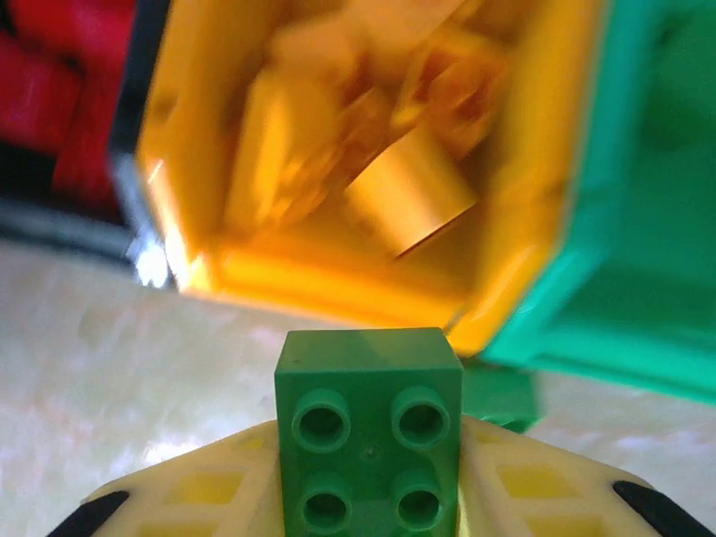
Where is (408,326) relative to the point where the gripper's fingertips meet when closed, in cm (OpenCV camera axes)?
(1.6, -1.5, 7.1)

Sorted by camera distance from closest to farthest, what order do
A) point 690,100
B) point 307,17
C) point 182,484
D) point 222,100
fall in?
point 182,484 → point 222,100 → point 690,100 → point 307,17

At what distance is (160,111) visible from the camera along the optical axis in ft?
0.396

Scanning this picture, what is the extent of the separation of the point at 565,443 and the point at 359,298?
127 mm

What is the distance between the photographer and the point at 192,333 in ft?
0.672

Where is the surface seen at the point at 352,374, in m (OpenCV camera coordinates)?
(-0.001, 0.017, 0.071)

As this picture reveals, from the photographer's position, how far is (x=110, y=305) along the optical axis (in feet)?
0.674

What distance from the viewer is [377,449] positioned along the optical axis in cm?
7.3

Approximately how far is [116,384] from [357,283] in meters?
0.135

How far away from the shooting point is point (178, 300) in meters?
0.205

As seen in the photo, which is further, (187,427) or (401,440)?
(187,427)

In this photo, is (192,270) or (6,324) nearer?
(192,270)

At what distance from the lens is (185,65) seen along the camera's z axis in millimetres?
121

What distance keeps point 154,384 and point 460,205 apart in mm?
163

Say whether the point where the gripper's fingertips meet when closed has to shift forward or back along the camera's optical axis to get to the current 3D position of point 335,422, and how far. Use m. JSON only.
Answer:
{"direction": "back", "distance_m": 0.019}

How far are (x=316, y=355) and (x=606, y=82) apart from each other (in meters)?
0.111

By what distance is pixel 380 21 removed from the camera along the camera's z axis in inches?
6.52

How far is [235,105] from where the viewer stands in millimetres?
155

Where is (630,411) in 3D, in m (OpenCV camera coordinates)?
(0.125, 0.066, 0.201)

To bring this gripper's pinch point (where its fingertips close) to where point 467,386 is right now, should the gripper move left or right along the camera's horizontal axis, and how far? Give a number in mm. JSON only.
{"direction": "right", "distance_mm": 39}

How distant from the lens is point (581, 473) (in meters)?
0.065

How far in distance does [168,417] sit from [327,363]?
16.6cm

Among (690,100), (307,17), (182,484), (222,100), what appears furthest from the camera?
(307,17)

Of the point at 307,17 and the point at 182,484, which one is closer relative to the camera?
the point at 182,484

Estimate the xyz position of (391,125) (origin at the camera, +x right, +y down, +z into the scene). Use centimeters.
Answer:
(1.2, -5.6, 17.1)

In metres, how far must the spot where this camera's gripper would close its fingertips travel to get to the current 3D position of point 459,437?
0.024

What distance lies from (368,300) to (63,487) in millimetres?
179
